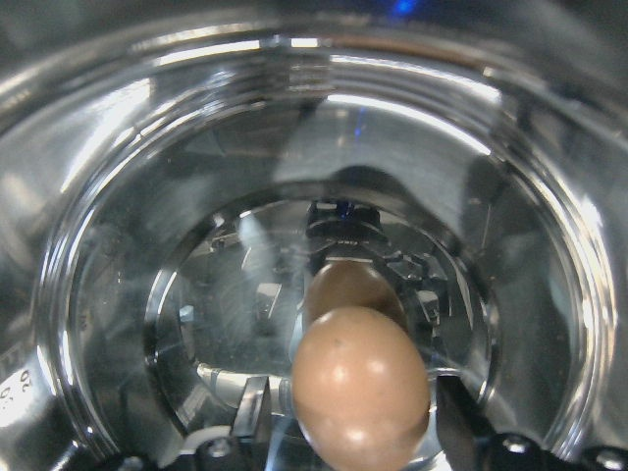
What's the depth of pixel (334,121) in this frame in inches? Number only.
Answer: 6.4
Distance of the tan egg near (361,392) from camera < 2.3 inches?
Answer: No
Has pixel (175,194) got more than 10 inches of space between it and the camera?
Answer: No
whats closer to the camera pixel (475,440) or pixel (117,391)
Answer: pixel (475,440)
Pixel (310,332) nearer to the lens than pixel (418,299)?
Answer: Yes
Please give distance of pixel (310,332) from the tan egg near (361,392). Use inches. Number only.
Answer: 0.9
